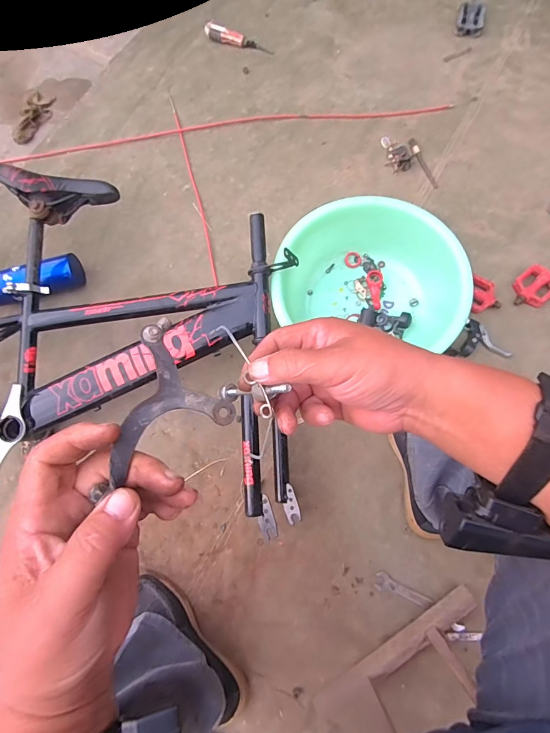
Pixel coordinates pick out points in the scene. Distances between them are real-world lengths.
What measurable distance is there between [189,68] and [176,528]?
1.105m

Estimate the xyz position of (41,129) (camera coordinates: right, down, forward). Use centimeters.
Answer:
(-57.2, -58.1, 96.6)

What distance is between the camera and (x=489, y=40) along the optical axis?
1019mm

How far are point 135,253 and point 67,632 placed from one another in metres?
0.823

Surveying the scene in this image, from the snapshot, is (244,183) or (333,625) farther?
(244,183)

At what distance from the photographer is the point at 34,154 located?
944 millimetres

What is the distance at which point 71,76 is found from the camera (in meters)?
1.007

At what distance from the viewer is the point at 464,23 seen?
1.023m

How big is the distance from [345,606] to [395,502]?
0.200m

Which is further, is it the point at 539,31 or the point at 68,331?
the point at 539,31

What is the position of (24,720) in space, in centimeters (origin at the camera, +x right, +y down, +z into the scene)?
(-12.3, 17.4, 19.4)

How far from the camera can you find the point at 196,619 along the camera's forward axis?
0.698 meters

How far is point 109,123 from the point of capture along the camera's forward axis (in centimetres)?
96.0

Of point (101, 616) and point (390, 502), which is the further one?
point (390, 502)

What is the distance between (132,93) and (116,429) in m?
1.083

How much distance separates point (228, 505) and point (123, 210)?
68.6cm

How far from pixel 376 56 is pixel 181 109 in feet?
1.705

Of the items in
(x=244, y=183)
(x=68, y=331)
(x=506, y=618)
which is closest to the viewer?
(x=506, y=618)

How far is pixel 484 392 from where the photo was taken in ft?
0.819

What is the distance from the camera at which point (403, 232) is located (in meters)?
0.774

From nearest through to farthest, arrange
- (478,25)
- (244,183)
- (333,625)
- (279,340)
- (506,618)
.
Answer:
(279,340) < (506,618) < (333,625) < (244,183) < (478,25)

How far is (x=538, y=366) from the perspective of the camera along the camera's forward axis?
81.3cm

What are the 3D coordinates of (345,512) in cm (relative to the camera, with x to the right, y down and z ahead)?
(13.1, 27.1, 73.0)
